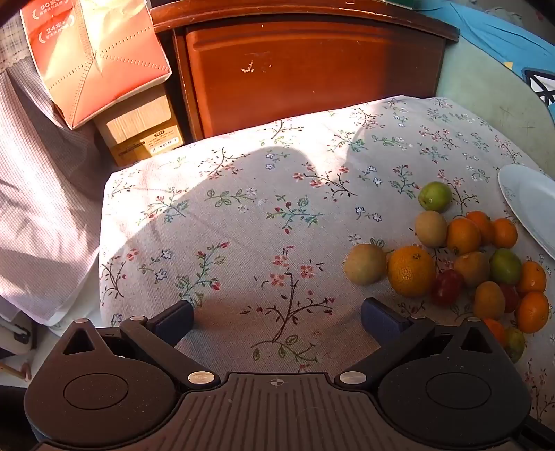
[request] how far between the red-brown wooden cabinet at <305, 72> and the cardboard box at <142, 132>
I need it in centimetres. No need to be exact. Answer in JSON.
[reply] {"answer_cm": 27}
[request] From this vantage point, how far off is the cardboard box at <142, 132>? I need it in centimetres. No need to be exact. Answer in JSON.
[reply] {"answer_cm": 36}
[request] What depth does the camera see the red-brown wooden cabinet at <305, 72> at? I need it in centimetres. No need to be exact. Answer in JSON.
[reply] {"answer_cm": 28}
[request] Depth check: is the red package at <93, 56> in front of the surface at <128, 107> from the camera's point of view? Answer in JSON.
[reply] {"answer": true}
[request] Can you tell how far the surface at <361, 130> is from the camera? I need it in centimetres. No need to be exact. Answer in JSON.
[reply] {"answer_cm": 29}
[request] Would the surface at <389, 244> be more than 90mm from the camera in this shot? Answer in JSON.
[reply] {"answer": true}
